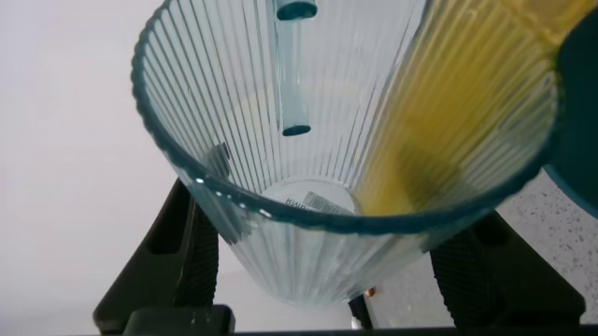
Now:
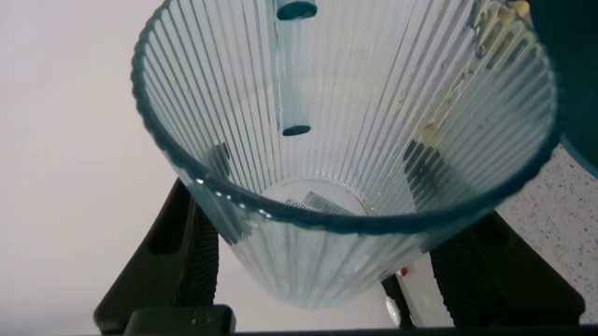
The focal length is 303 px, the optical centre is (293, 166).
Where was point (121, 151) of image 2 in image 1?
[90, 142]
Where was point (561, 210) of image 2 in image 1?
[534, 234]
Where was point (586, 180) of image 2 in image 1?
[559, 206]
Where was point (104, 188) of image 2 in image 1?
[65, 180]
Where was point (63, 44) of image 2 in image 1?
[35, 19]
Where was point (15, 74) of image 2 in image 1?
out of view
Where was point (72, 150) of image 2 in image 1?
[33, 136]
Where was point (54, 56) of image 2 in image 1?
[24, 31]
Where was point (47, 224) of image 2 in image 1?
out of view
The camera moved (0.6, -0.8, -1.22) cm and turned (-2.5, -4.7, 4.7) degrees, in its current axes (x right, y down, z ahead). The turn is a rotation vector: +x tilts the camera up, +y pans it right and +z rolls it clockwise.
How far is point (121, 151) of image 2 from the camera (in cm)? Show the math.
In image 1: (90, 142)
Lens distortion: small
Corrected for the turn = (90, 142) rotated by (2.5, 4.7, -4.7) degrees = (122, 145)
Parallax in y = 145 - 151 = -6 px, too small to triangulate
Depth by eye ≈ 49.4 cm
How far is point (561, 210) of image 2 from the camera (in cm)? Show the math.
In image 1: (534, 234)
Lens distortion: small
Corrected for the turn = (534, 234) rotated by (2.5, 4.7, -4.7) degrees = (580, 202)
Parallax in x = 580 - 561 = 19 px
Pixels from centre = 580 - 293 = 287 px
Depth = (focal length · move right - pixels from centre · move ahead) / parallax = (303 · 0.6 - 287 · (-1.22)) / 19 = (181.8 - (-350.14)) / 19 = 531.94 / 19 = 28.0 cm
